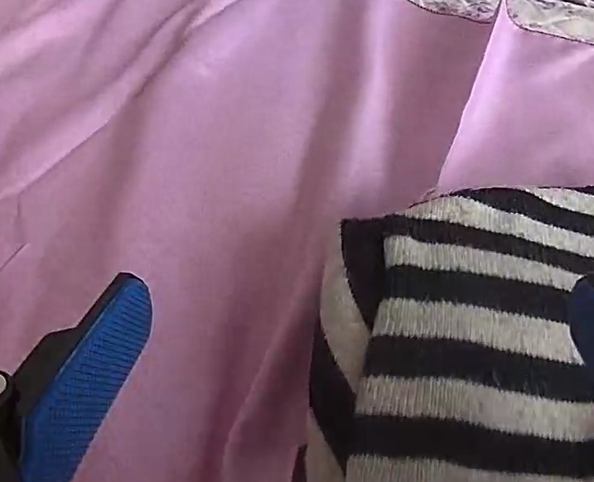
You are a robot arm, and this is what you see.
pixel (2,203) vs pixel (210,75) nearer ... pixel (2,203)
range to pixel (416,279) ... 17 centimeters
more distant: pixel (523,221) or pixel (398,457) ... pixel (523,221)
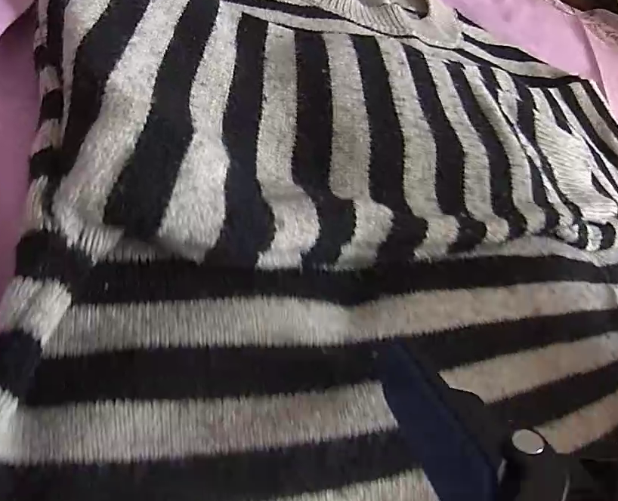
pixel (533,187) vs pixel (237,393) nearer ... pixel (237,393)
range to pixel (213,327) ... 12 centimeters
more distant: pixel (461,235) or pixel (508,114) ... pixel (508,114)
